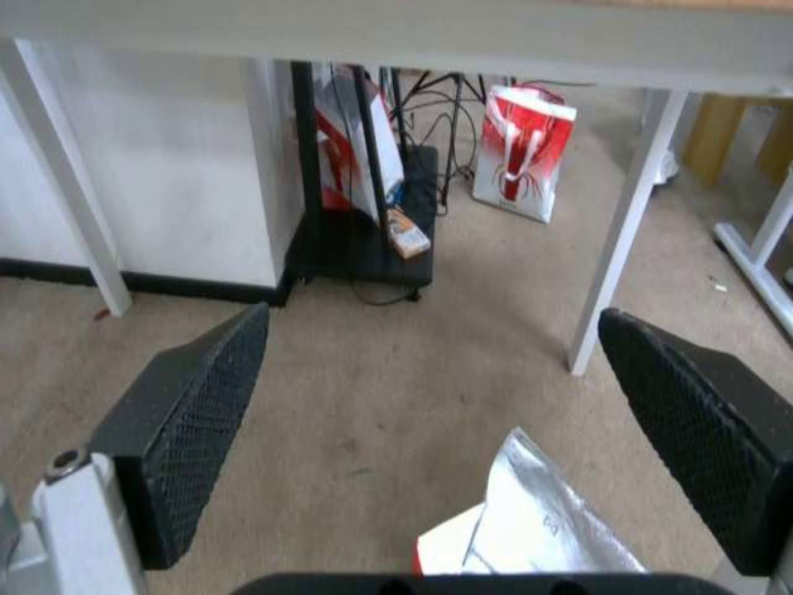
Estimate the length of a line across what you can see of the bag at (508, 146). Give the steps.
Physical span ≈ 27.1 cm
Edge pixels: (481, 140), (560, 159)
Span in pixels = √((560 - 481)² + (159 - 140)²) = 81 px
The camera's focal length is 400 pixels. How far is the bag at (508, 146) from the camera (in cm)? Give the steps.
Distance = focal length × physical span / span in pixels = 400 × 27.1 / 81 = 133.8 cm
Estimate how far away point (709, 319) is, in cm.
116.4
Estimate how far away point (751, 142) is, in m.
1.965
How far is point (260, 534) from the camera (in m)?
0.748
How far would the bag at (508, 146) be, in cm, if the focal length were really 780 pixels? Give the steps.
Distance = focal length × physical span / span in pixels = 780 × 27.1 / 81 = 261.0 cm
